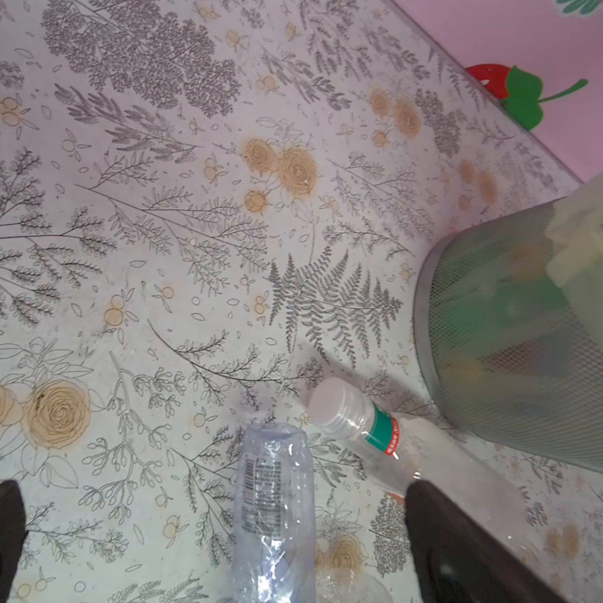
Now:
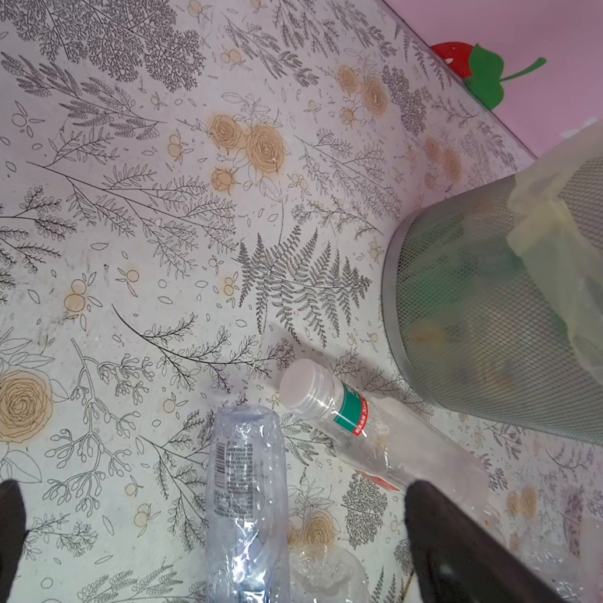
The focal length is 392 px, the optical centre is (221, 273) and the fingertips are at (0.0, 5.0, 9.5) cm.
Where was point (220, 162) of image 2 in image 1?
[253, 185]
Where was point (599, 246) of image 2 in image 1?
out of view
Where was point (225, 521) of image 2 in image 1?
[252, 538]
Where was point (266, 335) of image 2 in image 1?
[295, 353]
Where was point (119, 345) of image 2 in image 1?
[153, 359]
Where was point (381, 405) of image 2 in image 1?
[412, 429]
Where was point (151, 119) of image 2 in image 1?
[189, 143]
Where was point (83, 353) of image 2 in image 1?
[120, 365]
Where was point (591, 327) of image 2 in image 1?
out of view
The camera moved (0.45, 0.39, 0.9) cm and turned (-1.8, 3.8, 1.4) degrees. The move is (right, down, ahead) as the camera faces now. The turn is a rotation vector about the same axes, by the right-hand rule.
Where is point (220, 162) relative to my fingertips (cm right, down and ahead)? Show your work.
In image 1: (253, 185)
Lens distortion: small, but non-square pixels can throw off triangulation
Estimated depth ≈ 31.7 cm
Right of the camera ≈ -0.1 cm
Down from the camera ≈ -8.4 cm
From the fingertips = (right, down, depth) - fingertips = (-0.1, -8.4, 31.7) - (0.0, 5.0, 9.5) = (-0.1, -13.4, 22.2) cm
Would closing now pinch that exact spot? no
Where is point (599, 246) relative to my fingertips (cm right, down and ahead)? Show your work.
In image 1: out of view, so can't triangulate
Estimated depth ≈ 23.1 cm
Right of the camera ≈ 22.4 cm
Down from the camera ≈ -1.5 cm
From the fingertips = (right, down, depth) - fingertips = (22.4, -1.5, 23.1) - (0.0, 5.0, 9.5) = (22.4, -6.5, 13.6) cm
Would closing now pinch that exact spot? no
